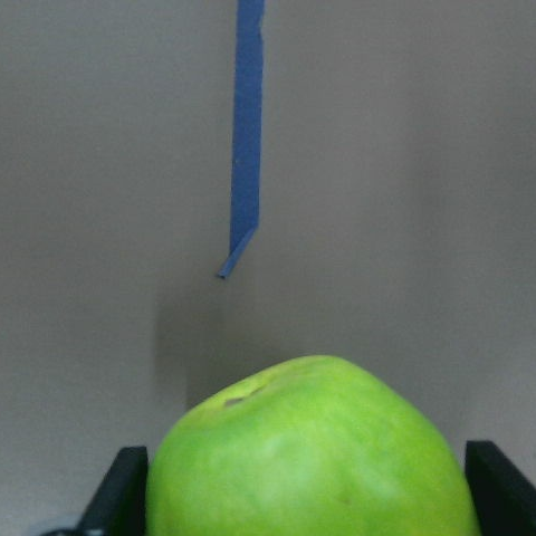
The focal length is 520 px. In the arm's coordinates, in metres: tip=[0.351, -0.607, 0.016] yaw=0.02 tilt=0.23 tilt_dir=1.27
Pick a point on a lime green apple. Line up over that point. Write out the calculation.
Lime green apple: at (305, 449)
Going straight down, the gripper lands at: (303, 456)
Error right in the picture ≈ -0.005 m
Error up in the picture ≈ 0.010 m
Picture right, in the arm's axes = (cos(yaw), sin(yaw)) = (cos(0.02), sin(0.02)) = (1.000, 0.020)
Picture up, in the arm's axes = (-sin(yaw), cos(yaw)) = (-0.020, 1.000)
Move = error right · picture right + error up · picture up = -0.005 · (1.000, 0.020) + 0.010 · (-0.020, 1.000) = (-0.005, 0.010) m
Goal = tip + move = (0.351, -0.607) + (-0.005, 0.010) = (0.346, -0.597) m
Length of the move = √((-0.005)² + 0.010²) = 0.011 m
Lined up before moving (within 0.02 m)? 0.011 < 0.02, so yes
